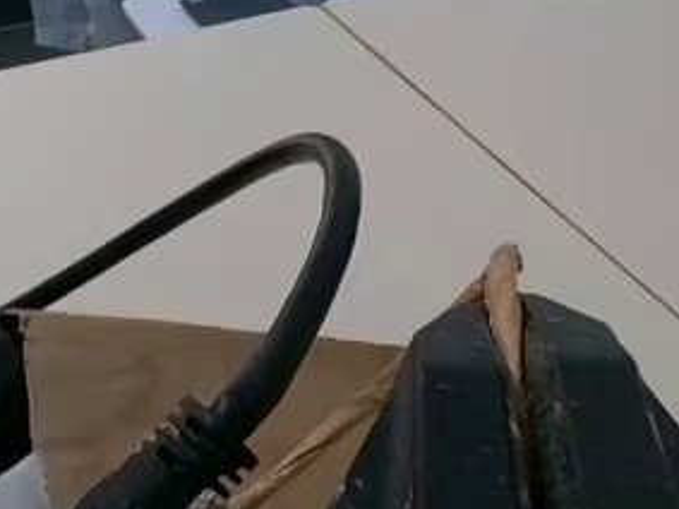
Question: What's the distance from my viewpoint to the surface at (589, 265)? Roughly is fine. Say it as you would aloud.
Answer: forty-two centimetres

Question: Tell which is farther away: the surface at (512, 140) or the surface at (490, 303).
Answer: the surface at (512, 140)

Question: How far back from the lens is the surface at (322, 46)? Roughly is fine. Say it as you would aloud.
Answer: sixty-six centimetres

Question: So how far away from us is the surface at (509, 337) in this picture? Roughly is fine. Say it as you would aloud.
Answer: eight centimetres

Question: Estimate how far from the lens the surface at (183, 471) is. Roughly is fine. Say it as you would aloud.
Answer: twelve centimetres

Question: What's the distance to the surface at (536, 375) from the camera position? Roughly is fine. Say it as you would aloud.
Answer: eight centimetres

